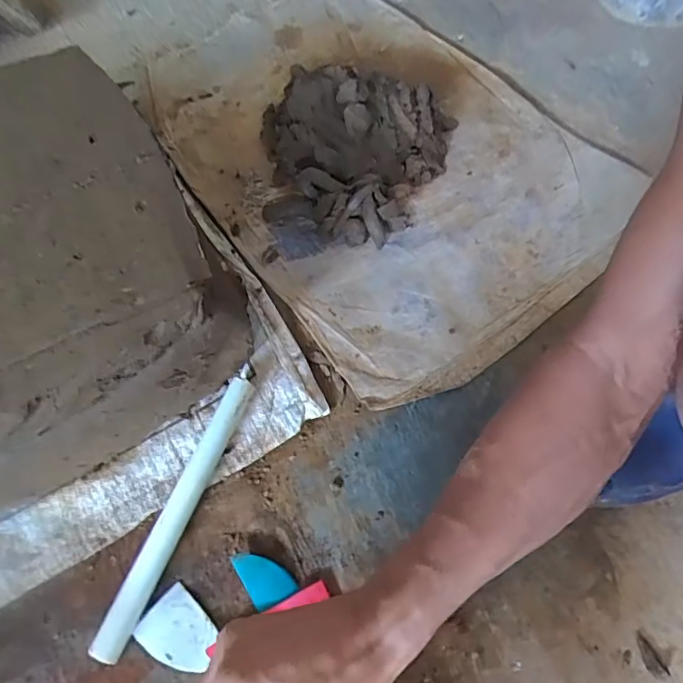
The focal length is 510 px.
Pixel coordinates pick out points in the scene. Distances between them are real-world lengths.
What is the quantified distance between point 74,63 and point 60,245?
22.1 centimetres

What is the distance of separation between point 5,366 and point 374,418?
0.323 meters

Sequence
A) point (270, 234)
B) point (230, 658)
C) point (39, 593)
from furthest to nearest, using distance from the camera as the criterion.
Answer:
point (270, 234), point (39, 593), point (230, 658)

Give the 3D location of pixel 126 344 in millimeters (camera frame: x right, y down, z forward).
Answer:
(-157, 2, 370)

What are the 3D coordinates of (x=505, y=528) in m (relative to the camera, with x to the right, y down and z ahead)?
(0.099, 0.112, 0.305)

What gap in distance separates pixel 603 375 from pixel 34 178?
476mm

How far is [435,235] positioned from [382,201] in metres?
0.076

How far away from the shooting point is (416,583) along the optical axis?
0.955 feet

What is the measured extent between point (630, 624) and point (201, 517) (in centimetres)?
39.1

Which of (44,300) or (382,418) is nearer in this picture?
(44,300)

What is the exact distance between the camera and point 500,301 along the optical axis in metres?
0.571

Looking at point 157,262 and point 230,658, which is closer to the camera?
point 230,658

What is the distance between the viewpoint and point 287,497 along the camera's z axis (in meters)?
0.494

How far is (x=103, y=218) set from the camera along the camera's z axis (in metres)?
0.417

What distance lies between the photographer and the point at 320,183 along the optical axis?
1.958 ft

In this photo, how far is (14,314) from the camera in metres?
0.378

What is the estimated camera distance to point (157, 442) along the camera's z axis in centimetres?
52.1

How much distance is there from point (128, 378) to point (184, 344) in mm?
51

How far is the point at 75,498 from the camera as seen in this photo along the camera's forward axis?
0.497 m

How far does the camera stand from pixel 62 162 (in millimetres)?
449

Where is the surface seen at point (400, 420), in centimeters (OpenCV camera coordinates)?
(6.0, 8.1, 52.1)

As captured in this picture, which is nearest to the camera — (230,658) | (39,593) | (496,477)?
(230,658)

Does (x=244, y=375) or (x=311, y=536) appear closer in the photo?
(x=311, y=536)
